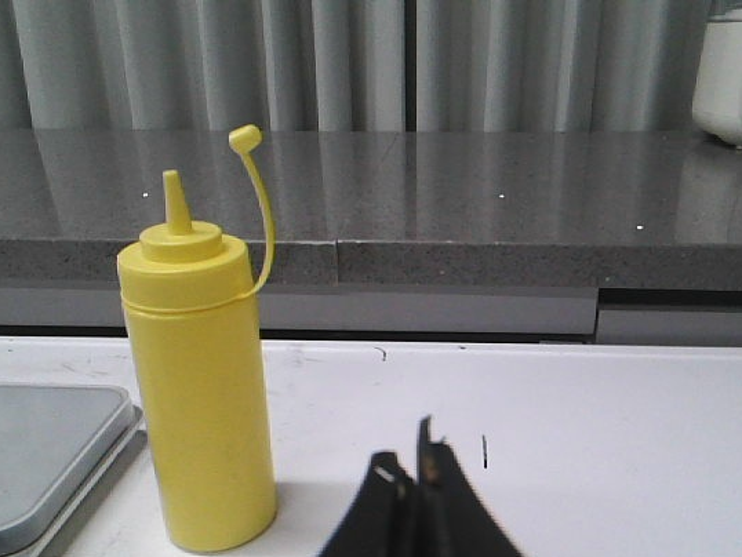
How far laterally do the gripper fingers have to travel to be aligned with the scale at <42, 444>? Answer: left 21.7 cm
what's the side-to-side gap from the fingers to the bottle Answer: left 10.2 cm
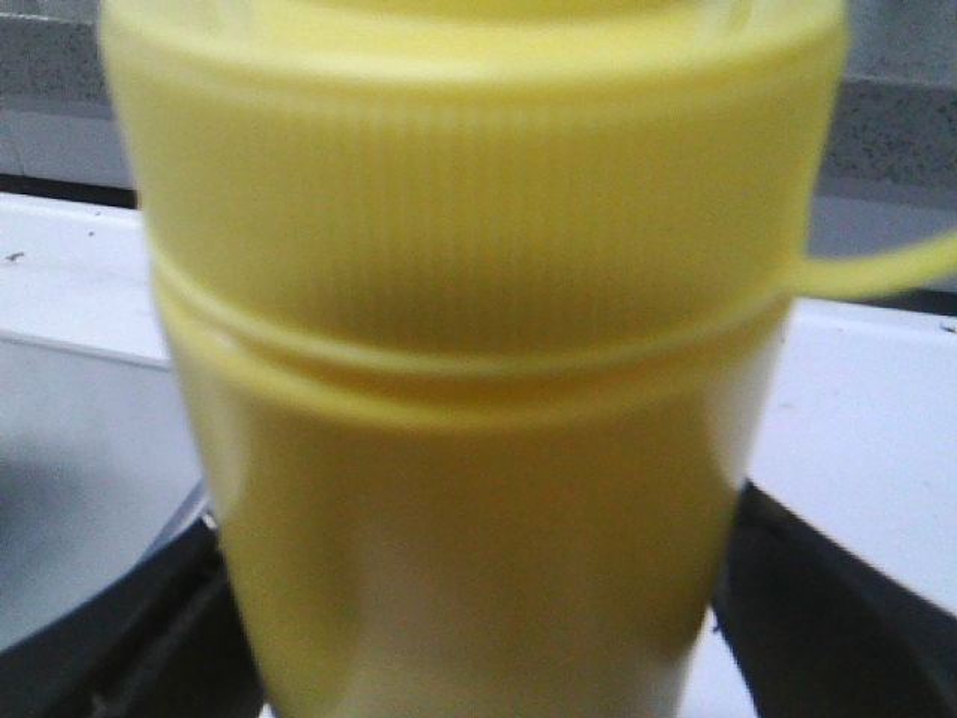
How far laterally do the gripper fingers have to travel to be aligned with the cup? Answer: left 0.3 cm
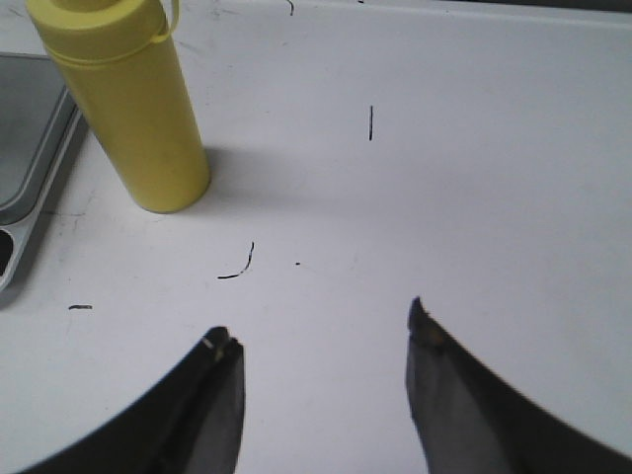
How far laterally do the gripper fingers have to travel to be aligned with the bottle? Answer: left 10.2 cm
